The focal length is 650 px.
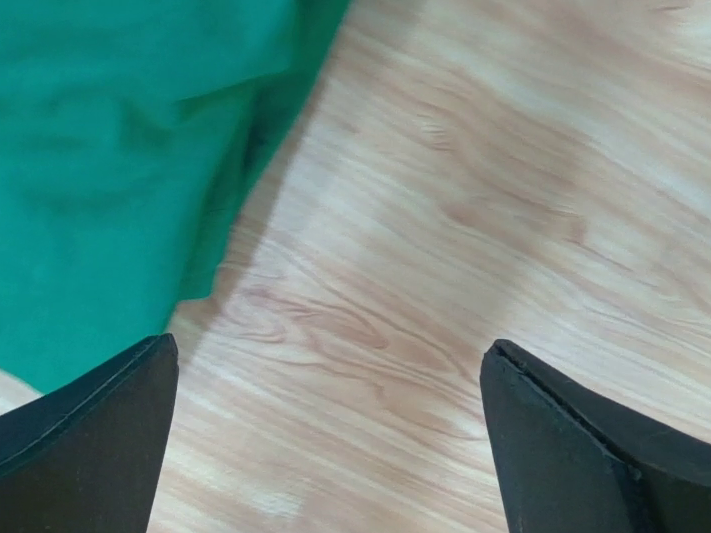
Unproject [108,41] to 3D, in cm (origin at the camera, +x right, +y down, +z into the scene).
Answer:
(-7.9, -7.2, 20.4)

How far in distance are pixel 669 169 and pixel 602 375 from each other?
0.073m

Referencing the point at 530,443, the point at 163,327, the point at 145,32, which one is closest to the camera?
the point at 530,443

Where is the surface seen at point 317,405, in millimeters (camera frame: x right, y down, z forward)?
(-15, 53, 246)

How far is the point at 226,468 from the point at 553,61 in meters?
0.193

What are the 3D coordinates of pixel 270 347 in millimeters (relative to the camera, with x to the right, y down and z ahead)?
(-32, 31, 242)

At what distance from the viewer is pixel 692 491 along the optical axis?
0.064 meters

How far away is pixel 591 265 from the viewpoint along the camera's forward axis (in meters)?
0.219

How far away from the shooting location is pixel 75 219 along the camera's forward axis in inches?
8.40

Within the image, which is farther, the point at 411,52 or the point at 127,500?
the point at 411,52

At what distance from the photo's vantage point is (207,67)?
0.669 feet

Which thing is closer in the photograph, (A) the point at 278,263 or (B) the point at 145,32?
(B) the point at 145,32

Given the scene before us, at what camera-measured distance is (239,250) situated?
0.235m

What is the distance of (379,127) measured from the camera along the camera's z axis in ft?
0.713

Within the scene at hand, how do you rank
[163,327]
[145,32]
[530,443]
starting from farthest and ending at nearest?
[163,327] → [145,32] → [530,443]

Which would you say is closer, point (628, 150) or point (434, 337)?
point (628, 150)

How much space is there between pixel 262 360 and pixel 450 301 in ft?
0.244

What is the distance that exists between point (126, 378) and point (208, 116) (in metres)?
0.118

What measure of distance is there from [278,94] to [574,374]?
0.141 metres

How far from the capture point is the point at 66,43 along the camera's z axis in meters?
0.204

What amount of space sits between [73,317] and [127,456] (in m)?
0.119

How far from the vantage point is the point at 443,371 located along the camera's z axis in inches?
9.27

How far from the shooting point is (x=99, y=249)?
8.46 inches
